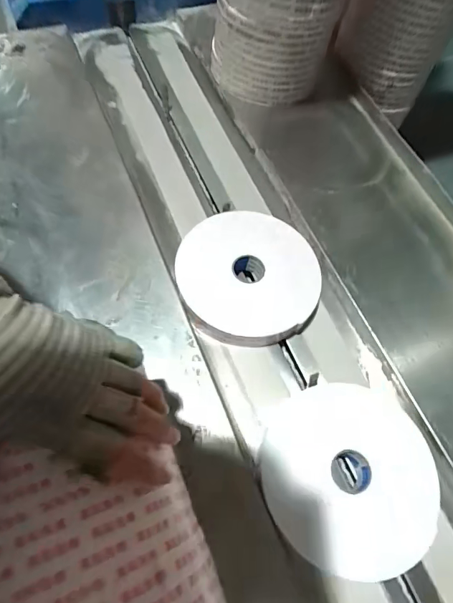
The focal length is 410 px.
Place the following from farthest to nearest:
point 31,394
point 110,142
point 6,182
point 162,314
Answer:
point 110,142
point 6,182
point 162,314
point 31,394

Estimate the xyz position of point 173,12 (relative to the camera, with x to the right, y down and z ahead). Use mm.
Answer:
(-89, -490, 690)

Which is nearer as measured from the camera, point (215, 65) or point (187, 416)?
point (187, 416)

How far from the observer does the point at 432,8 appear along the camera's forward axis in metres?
0.576

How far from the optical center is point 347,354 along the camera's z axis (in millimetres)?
523

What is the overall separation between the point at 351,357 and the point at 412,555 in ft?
0.716

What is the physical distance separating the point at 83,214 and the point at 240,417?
31.6cm

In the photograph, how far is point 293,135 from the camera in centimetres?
70.8

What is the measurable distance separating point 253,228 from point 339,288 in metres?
0.136

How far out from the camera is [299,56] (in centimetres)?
61.7

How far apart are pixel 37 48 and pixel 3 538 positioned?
683mm

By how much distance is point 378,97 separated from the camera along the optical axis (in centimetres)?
71.3

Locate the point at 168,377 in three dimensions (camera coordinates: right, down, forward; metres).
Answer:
(-0.063, 0.082, 0.441)

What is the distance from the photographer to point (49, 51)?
0.617 m

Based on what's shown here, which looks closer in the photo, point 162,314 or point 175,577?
point 175,577

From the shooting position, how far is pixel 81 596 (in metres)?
0.213

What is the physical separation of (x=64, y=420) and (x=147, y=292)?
0.264 metres

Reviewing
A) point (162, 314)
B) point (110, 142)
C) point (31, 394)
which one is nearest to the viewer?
point (31, 394)

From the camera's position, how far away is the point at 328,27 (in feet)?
1.961

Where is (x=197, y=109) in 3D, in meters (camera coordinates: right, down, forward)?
(-0.046, -0.308, 0.651)

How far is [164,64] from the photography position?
0.675 meters

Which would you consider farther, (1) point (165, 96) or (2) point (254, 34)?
(1) point (165, 96)
